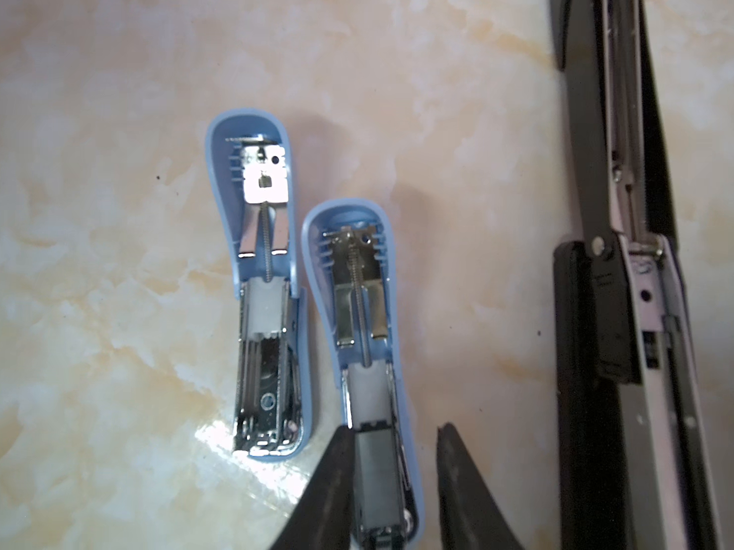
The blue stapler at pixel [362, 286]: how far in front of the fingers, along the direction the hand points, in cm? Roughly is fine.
roughly 3 cm
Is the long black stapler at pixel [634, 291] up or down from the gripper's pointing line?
up
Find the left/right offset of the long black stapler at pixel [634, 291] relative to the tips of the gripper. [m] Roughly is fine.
right 0.08 m
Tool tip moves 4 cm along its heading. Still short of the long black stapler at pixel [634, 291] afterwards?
no
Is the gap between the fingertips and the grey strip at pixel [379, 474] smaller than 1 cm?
no
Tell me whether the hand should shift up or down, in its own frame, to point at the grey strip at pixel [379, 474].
down
